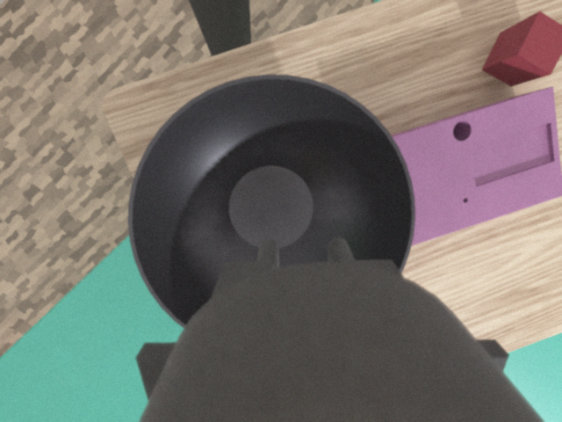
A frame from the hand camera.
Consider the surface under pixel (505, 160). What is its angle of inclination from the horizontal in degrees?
0
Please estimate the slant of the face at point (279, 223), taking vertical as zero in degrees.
90
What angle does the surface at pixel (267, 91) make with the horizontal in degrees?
75
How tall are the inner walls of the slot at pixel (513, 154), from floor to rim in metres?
0.003
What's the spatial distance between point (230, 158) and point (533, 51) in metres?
0.298
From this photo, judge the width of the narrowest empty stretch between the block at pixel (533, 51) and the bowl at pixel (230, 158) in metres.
0.167
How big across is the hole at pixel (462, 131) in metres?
0.019
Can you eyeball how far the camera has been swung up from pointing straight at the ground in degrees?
11
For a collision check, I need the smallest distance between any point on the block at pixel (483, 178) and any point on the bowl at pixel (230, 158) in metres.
0.026
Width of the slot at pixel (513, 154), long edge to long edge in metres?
0.039
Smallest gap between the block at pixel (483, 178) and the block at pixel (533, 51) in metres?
0.011
